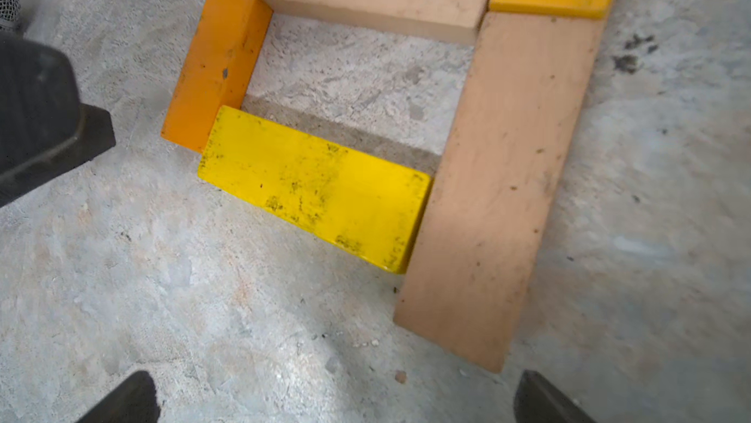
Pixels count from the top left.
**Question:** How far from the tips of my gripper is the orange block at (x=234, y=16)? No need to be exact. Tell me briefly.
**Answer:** It measures 142 millimeters.

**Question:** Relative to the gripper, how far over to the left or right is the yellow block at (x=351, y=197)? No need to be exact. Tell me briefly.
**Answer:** 6 millimeters to the right or so.

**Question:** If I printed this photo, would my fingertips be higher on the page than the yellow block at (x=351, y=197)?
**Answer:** No.

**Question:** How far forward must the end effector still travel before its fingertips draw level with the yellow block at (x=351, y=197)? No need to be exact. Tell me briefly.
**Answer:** That'd be 46 millimeters.

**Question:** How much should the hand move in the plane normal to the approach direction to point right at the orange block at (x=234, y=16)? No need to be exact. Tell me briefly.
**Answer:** It's 44 millimeters to the left and 75 millimeters up.

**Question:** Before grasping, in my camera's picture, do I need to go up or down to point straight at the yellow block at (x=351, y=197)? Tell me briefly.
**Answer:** Looks like up.

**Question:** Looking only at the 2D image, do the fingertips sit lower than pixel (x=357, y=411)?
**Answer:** No.

